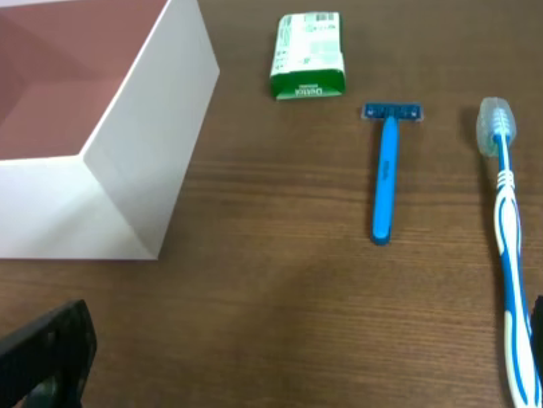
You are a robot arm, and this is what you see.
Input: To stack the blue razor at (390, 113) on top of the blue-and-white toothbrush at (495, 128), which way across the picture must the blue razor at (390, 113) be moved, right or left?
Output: Right
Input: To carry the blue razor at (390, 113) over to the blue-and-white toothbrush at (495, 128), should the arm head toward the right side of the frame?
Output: Yes
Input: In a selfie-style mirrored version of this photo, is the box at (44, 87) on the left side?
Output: No
